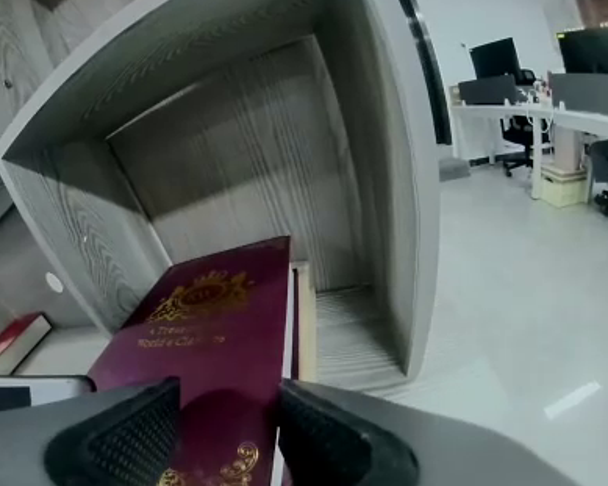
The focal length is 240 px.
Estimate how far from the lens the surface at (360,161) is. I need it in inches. 8.1 in
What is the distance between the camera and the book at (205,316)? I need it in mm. 126 mm
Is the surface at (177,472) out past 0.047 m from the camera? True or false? true
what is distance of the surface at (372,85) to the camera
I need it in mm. 122 mm
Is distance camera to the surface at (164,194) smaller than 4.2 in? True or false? false
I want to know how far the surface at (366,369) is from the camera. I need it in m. 0.192 m
